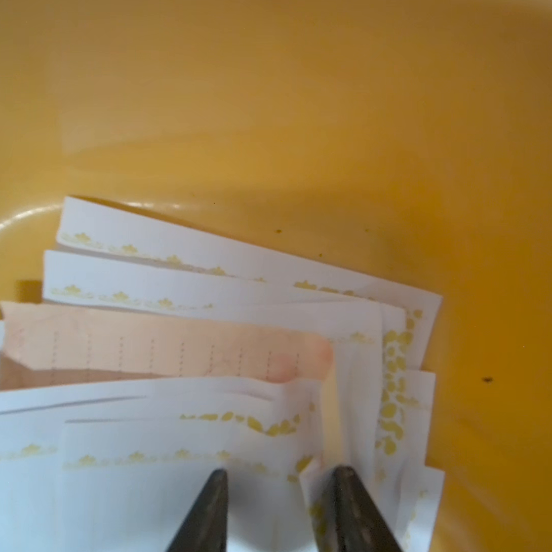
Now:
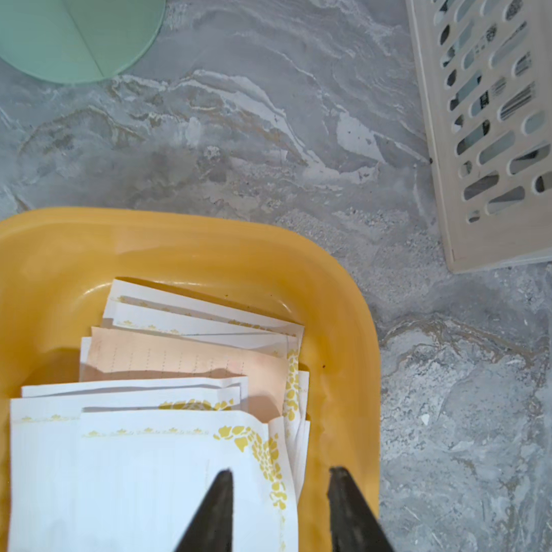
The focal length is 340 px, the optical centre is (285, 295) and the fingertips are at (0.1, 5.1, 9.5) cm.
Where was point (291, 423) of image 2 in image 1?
[389, 459]
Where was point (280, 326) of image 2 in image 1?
[379, 290]
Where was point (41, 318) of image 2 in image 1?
out of view
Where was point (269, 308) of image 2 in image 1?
[363, 256]
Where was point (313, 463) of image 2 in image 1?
[442, 537]
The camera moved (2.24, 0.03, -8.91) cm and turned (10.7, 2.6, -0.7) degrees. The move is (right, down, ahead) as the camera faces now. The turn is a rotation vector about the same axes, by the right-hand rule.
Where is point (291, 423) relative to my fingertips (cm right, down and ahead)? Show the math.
In image 1: (389, 459)
Lens distortion: small
Without the rotation = (389, 459) rotated by (-10.7, -2.6, 0.7) degrees = (381, 544)
Disparity in y = 544 - 423 = 121 px
Pixels from centre = 544 - 295 = 249 px
Depth = (focal length * move down - pixels from centre * move ahead) / disparity = (340 * 0.03 - 249 * (-8.91)) / 121 = (10.2 - (-2218.59)) / 121 = 2228.79 / 121 = 18.4 cm
Right of the camera ≈ 0.3 cm
Down from the camera ≈ 6.4 cm
From the fingertips = (right, down, depth) - fingertips = (0.3, 6.4, 18.4) - (0.1, 5.1, 9.5) = (0.2, 1.3, 8.9) cm
Between the fingers? no
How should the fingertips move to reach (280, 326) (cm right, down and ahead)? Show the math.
In image 1: (379, 290)
Lens distortion: small
Without the rotation = (379, 290) rotated by (-10.7, -2.6, 0.7) degrees = (363, 355)
Disparity in x = 363 - 280 = 83 px
Pixels from centre = 363 - 285 = 78 px
Depth = (focal length * move right - pixels from centre * move ahead) / disparity = (340 * 2.24 - 78 * (-8.91)) / 83 = (761.6 - (-694.98)) / 83 = 1456.58 / 83 = 17.5 cm
Right of the camera = (x - centre x) * depth / focal length = (280 - 285) * 17.5 / 340 = -0.3 cm
Down from the camera = (y - centre y) * depth / focal length = (326 - 295) * 17.5 / 340 = 1.6 cm
From the fingertips = (right, down, depth) - fingertips = (-0.3, 1.6, 17.5) - (0.1, 5.1, 9.5) = (-0.4, -3.5, 8.0) cm
Between the fingers? no
